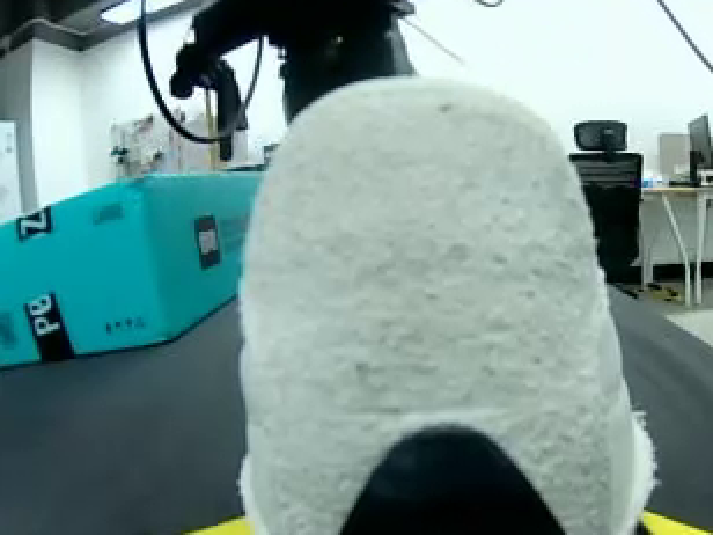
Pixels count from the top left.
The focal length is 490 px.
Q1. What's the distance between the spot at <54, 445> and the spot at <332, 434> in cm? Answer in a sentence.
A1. The real-world distance between the spot at <54, 445> and the spot at <332, 434> is approximately 27.7 centimeters.

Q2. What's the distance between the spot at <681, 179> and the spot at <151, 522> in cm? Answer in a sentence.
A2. The real-world distance between the spot at <681, 179> and the spot at <151, 522> is approximately 346.1 centimeters.

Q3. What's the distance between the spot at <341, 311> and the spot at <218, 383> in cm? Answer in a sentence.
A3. The real-world distance between the spot at <341, 311> and the spot at <218, 383> is approximately 27.1 centimeters.

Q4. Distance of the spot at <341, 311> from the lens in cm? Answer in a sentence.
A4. Looking through the camera, the spot at <341, 311> is about 6.5 centimeters away.

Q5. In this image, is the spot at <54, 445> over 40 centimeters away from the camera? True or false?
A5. False.

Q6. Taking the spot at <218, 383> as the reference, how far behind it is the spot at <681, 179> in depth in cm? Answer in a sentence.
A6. The offset in depth of the spot at <681, 179> relative to the spot at <218, 383> is 240.6 centimeters.

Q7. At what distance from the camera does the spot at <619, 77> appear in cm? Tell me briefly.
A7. The spot at <619, 77> sits 285.0 centimeters from the camera.

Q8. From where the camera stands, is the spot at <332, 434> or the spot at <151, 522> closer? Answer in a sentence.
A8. Out of the spot at <332, 434> and the spot at <151, 522>, closest to the camera is the spot at <332, 434>.

